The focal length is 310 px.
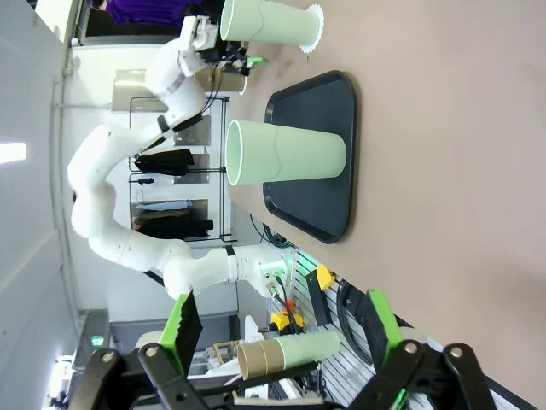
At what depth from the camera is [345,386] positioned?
0.698 m

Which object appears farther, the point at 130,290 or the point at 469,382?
the point at 130,290

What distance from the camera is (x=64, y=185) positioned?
136.90 inches

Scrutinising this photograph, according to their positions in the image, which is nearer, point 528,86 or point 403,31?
point 528,86

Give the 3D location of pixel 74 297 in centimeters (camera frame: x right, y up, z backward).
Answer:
(-284.7, -119.6, -359.1)

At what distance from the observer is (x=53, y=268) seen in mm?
3049

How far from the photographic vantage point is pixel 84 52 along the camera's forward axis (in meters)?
3.305

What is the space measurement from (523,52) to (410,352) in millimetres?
254

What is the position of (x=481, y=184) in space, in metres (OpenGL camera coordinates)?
(0.184, 0.025, -0.237)

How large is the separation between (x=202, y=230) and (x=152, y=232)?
2.226ft

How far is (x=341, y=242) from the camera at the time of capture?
46.0 cm

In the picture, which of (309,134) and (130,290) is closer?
(309,134)

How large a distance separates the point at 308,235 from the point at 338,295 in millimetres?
230

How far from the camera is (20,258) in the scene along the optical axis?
2.299 m

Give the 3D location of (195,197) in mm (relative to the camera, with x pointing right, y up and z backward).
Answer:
(-1096, 199, -4070)

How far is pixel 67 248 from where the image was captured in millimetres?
3522

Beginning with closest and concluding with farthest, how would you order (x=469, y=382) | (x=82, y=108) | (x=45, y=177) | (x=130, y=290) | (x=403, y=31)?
(x=469, y=382) → (x=403, y=31) → (x=45, y=177) → (x=82, y=108) → (x=130, y=290)

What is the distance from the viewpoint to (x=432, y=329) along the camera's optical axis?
0.958ft

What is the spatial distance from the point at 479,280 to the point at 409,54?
0.253m

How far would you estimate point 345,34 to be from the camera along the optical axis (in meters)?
0.406

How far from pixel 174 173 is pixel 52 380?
3045 millimetres

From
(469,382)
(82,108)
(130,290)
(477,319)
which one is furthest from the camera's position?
(130,290)

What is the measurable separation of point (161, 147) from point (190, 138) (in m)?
0.406
